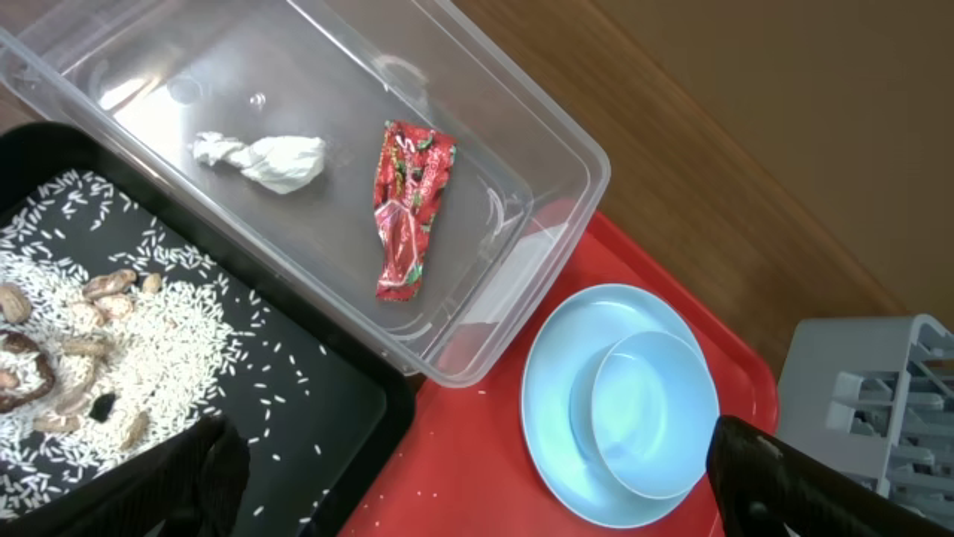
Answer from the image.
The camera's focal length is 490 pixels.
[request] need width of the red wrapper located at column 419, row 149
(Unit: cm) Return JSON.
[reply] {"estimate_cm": 4.4}
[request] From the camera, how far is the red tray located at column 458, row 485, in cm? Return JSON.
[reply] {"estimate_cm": 33.6}
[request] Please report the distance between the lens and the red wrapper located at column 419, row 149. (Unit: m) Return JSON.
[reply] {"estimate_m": 0.364}
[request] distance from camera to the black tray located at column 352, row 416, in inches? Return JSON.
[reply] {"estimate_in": 12.6}
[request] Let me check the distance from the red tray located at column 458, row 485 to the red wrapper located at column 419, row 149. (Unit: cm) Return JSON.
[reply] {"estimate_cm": 24.3}
